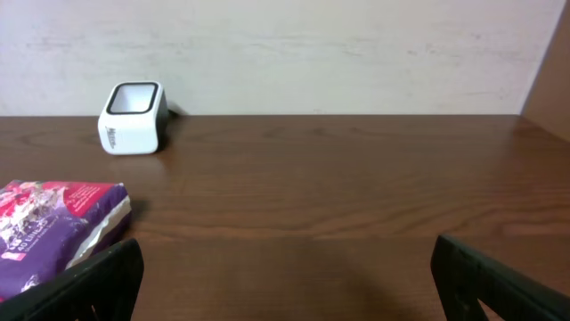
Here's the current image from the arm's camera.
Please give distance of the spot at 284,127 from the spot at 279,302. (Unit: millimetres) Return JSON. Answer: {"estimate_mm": 361}
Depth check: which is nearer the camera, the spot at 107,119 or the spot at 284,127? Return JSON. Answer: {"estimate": "spot at 107,119"}
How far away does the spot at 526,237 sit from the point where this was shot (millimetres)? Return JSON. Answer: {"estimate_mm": 320}
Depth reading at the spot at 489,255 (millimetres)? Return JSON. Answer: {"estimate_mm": 299}
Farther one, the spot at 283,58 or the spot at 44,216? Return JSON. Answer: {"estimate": "spot at 283,58"}
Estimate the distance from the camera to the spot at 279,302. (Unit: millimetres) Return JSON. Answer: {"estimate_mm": 254}
